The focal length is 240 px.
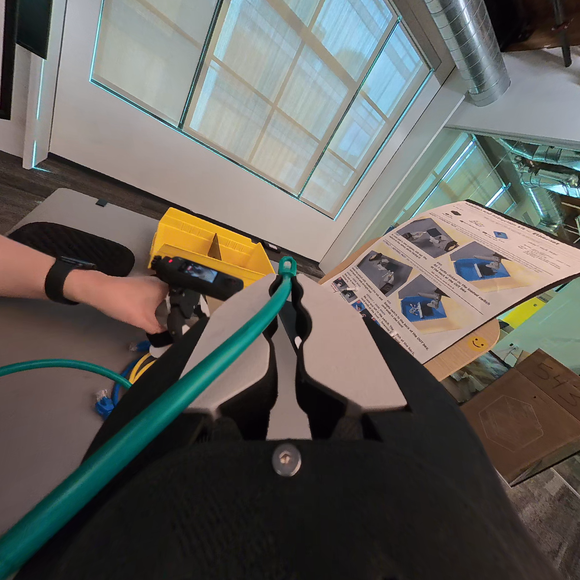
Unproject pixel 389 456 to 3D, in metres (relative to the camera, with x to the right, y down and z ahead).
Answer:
(0.021, 0.035, 0.051)

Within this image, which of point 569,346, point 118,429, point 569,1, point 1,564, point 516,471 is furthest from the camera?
point 569,346

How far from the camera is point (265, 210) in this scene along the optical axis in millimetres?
3190

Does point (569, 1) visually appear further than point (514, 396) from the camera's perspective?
Yes

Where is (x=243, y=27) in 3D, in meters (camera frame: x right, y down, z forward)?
(-0.416, -2.350, 2.182)

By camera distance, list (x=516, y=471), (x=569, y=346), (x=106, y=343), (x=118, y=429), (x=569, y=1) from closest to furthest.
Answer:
(x=118, y=429) < (x=106, y=343) < (x=516, y=471) < (x=569, y=1) < (x=569, y=346)

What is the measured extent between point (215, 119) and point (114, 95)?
33.50 inches

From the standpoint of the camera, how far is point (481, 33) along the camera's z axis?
211.9cm

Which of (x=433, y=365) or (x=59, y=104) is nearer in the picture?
(x=433, y=365)

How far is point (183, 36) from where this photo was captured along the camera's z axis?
2.085 metres

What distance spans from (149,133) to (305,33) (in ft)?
5.872

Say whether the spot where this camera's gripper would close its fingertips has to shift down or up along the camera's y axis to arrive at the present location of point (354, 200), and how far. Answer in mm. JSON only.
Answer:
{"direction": "up", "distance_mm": 1305}

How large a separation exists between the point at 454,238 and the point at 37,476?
69.9cm

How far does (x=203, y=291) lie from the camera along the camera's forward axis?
1.152 feet

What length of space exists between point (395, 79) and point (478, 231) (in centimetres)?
345.6

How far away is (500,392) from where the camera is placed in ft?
6.833

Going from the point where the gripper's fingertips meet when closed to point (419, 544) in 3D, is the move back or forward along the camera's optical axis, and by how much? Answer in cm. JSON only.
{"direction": "back", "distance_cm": 10.5}

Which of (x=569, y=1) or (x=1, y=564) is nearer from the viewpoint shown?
(x=1, y=564)

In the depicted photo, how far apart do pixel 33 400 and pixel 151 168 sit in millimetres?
2843

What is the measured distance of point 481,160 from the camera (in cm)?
399.3

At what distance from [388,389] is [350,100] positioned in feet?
11.886

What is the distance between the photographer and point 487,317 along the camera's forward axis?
0.387 m

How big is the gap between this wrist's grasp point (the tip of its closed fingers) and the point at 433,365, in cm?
37.2

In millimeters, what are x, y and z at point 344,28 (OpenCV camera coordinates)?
(547, -2610, 2426)

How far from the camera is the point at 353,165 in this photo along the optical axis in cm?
332.6

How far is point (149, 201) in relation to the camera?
2.579 meters

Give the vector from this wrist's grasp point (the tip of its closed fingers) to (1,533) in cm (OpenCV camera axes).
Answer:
(-24.1, 21.1, 5.9)
